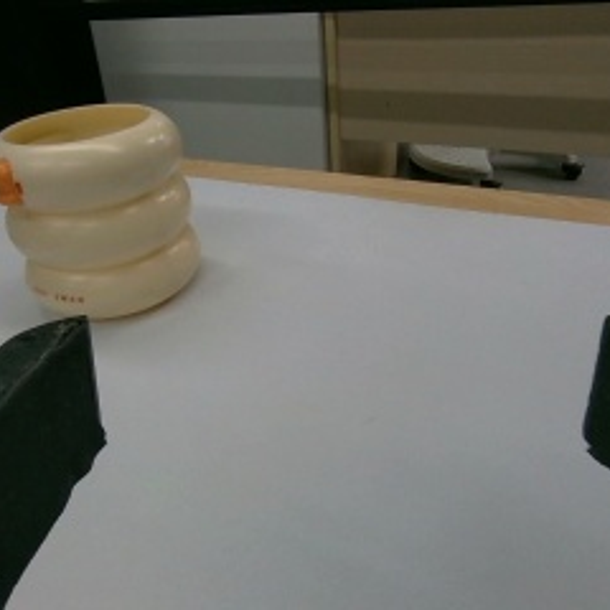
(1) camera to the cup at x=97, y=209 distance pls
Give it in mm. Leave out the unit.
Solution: 275
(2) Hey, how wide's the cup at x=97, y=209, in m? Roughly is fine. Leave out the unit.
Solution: 0.09
